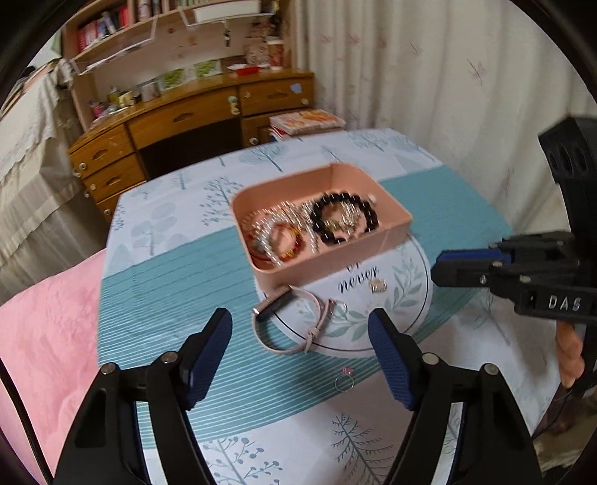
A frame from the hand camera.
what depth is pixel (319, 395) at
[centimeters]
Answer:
17.0 centimeters
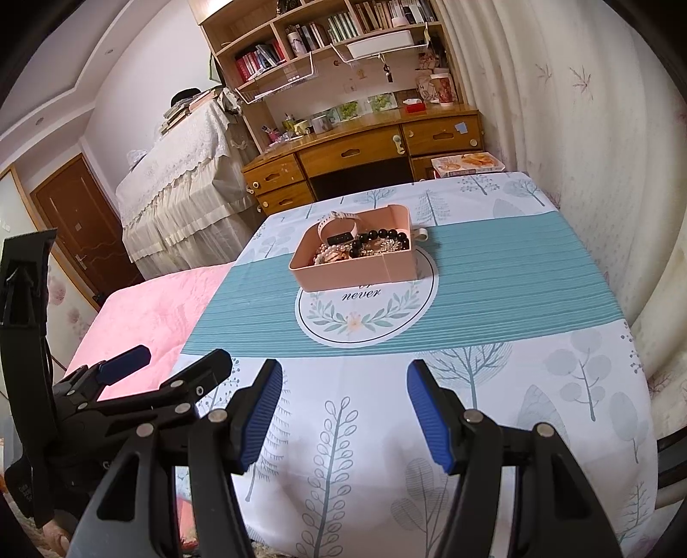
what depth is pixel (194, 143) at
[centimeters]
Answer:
117.2 centimeters
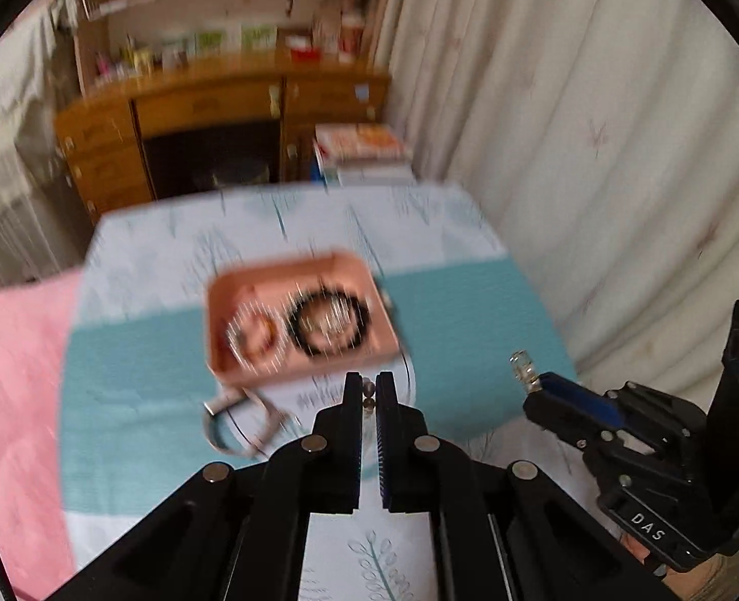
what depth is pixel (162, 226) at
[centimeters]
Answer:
39.5 centimeters
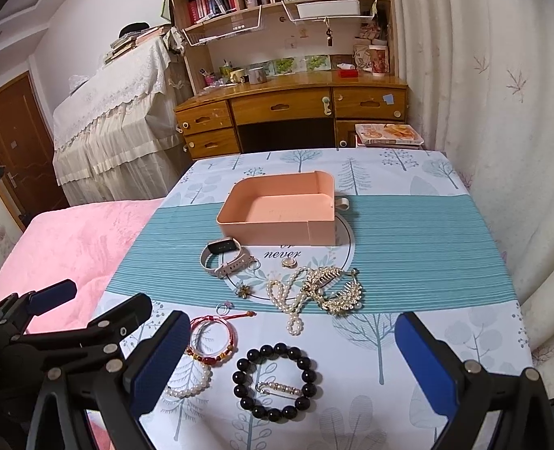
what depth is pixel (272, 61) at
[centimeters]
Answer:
137.4 centimeters
